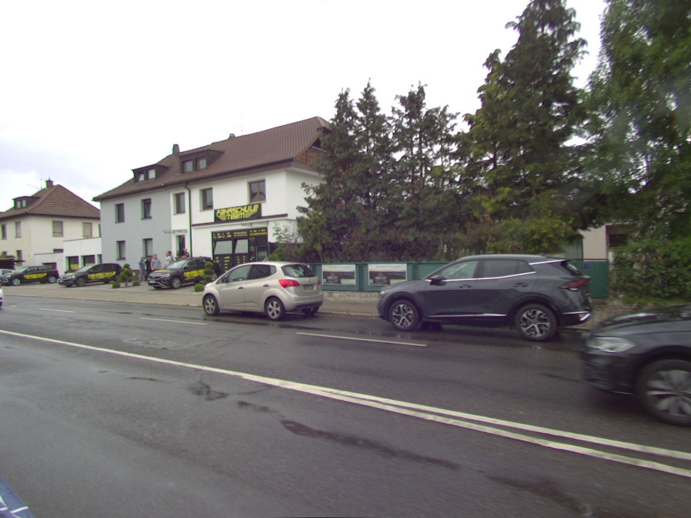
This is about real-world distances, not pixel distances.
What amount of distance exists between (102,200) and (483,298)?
3364 centimetres

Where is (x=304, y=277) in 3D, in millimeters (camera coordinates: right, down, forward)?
(-1143, 500, 11845)

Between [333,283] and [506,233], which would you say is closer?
[506,233]

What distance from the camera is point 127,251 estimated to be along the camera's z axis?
32.1 metres

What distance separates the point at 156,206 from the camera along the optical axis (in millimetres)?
30228

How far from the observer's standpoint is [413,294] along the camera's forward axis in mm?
9467

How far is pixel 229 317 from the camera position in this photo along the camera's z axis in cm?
1232

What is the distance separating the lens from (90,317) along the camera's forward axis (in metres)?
12.5

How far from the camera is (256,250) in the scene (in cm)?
2520

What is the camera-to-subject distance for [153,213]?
30374 millimetres

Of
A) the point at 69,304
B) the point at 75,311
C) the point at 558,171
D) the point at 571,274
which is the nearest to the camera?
the point at 571,274

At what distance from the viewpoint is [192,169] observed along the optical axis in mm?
29710

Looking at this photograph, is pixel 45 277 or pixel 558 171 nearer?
pixel 558 171

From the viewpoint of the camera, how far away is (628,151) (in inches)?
419

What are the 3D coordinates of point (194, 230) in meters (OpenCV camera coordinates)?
(-9.95, -1.81, 28.03)

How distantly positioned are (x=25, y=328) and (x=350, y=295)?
9367 mm

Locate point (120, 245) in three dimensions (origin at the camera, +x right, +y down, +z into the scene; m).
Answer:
(-17.77, -1.06, 33.22)

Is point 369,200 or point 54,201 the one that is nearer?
point 369,200

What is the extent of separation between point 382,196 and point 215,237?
1510 centimetres

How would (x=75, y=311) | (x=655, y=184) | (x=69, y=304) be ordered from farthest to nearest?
(x=69, y=304) → (x=75, y=311) → (x=655, y=184)

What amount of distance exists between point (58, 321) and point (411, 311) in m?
9.85

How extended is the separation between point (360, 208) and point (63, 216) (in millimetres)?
40852

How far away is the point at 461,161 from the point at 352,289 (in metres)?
5.72
